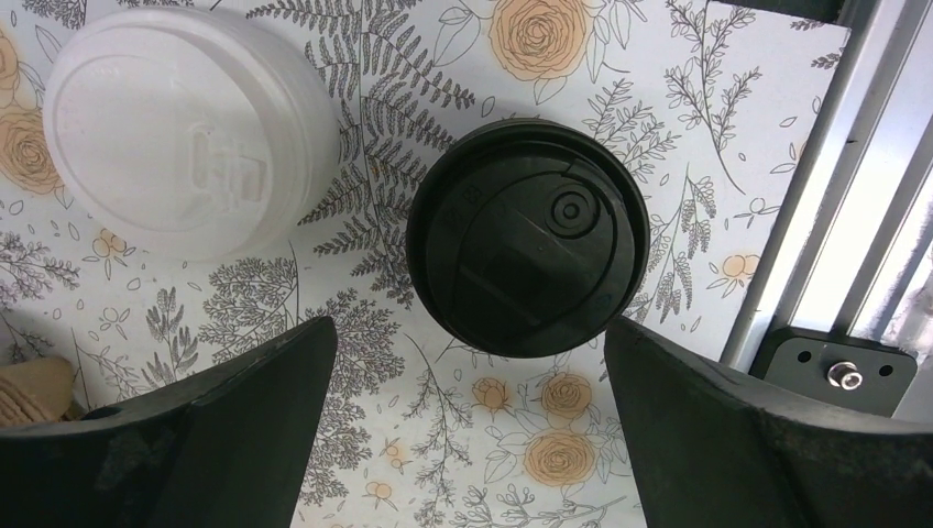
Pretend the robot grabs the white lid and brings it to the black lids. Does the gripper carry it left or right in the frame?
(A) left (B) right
B
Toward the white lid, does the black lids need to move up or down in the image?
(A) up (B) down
A
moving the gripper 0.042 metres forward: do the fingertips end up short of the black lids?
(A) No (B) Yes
A
